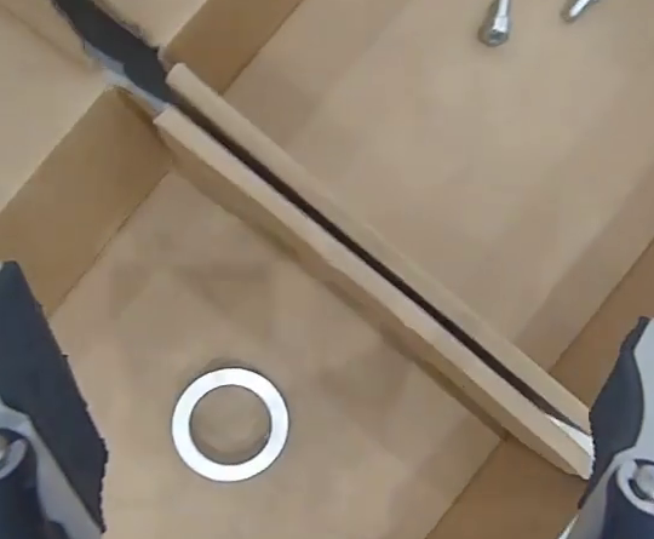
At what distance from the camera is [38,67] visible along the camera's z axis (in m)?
0.204

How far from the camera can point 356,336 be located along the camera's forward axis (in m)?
0.267

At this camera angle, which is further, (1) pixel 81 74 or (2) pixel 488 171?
(2) pixel 488 171

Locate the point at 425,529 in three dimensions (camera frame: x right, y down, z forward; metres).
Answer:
(0.047, 0.125, 0.272)

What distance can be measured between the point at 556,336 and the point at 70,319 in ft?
0.743

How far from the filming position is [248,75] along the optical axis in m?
0.261

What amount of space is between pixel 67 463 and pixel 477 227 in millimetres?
225

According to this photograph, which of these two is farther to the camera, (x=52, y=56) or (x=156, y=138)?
(x=156, y=138)

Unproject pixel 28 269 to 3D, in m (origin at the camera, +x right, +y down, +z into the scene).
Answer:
(-0.114, 0.000, 0.219)

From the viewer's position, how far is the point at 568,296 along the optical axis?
0.280m

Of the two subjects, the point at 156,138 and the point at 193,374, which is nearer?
the point at 156,138

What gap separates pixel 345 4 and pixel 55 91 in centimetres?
13.6

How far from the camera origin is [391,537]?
0.888ft

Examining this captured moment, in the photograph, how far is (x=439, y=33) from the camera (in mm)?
271

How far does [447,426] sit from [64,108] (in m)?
0.210

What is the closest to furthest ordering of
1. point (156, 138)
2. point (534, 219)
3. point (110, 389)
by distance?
point (156, 138), point (110, 389), point (534, 219)

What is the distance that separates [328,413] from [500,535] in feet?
0.295

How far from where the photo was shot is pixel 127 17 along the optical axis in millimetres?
194

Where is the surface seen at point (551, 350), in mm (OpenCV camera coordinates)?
(109, 39, 279)

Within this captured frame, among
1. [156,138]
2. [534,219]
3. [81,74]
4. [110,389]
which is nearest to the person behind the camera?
[81,74]

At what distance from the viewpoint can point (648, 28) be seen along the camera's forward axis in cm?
28.2

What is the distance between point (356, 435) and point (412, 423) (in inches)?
1.06

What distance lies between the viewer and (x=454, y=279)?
0.900 feet
